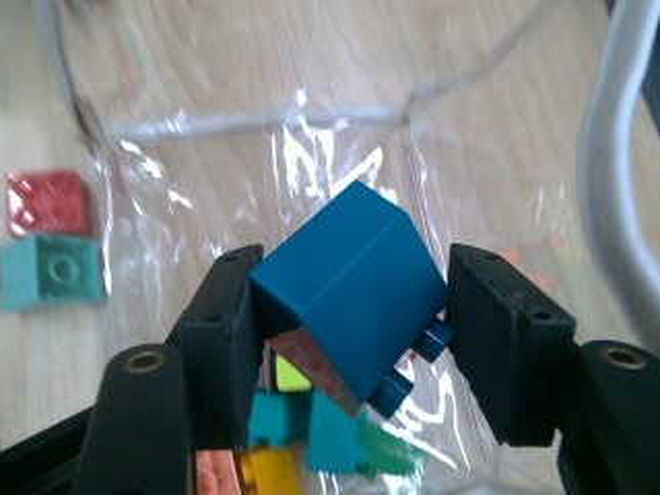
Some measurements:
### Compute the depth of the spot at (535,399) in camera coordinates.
about 7.0 cm

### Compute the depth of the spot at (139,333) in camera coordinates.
about 22.8 cm

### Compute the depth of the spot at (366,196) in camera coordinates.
about 8.1 cm

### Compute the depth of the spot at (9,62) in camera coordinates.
about 24.3 cm

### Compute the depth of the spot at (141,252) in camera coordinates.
about 23.8 cm

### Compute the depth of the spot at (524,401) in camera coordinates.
about 7.0 cm

